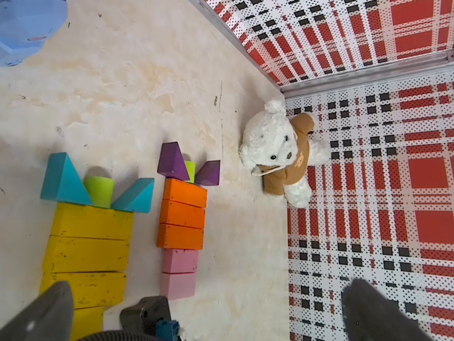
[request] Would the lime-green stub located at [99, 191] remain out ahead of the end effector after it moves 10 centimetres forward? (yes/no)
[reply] Yes.
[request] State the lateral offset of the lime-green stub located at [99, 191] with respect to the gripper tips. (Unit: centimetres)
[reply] From here, 12 centimetres to the left.
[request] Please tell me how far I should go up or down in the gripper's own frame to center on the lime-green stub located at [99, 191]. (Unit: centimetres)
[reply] It's 11 centimetres down.
